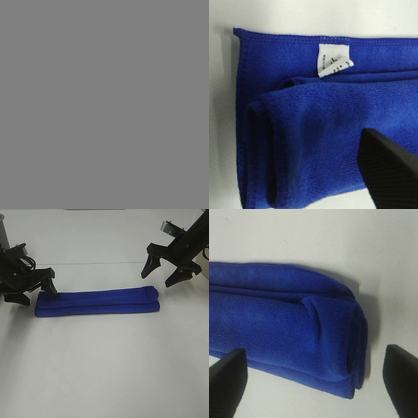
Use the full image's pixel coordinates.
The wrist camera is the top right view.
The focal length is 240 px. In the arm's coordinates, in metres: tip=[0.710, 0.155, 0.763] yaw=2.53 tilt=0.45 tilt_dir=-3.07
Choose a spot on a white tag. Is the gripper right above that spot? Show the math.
White tag: at (331, 59)
Spot straight below the gripper: (261, 127)
Gap right in the picture ≈ 0.053 m
Gap up in the picture ≈ 0.045 m
Picture right, in the arm's axes = (cos(yaw), sin(yaw)) = (cos(2.53), sin(2.53)) = (-0.819, 0.574)
Picture up, in the arm's axes = (-sin(yaw), cos(yaw)) = (-0.574, -0.819)
Move = gap right * picture right + gap up * picture up = 0.053 * (-0.819, 0.574) + 0.045 * (-0.574, -0.819) = (-0.069, -0.006) m
New position = tip + move = (0.710, 0.155) + (-0.069, -0.006) = (0.641, 0.149) m
Length of the move = sqrt((-0.069)^2 + (-0.006)^2) = 0.069 m
Lined up (within 0.02 m)? 0.069 >= 0.02, so no
